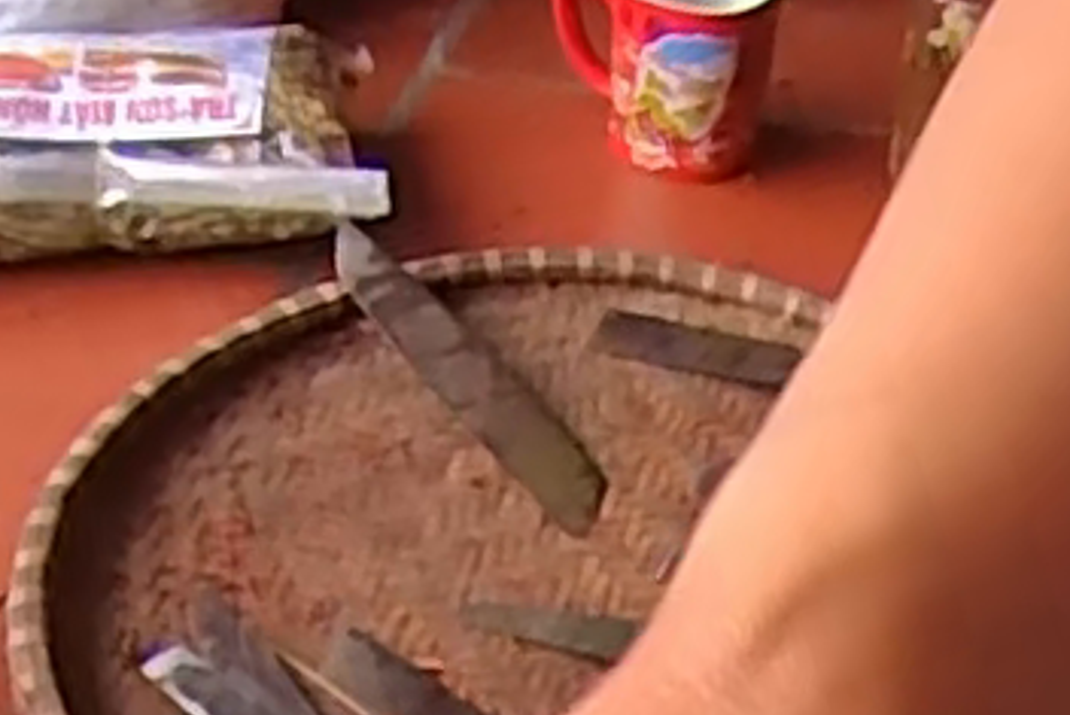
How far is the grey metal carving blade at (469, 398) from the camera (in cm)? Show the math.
Opposite edges: (335, 230), (597, 515)
Real size ~ 14.4 cm
Size in the image = sqrt((597 - 335)**2 + (515 - 230)**2) = 387 px
Focal length ~ 1810 px
Depth = focal length * real size / size in the image = 1810 * 14.4 / 387 = 67.3 cm
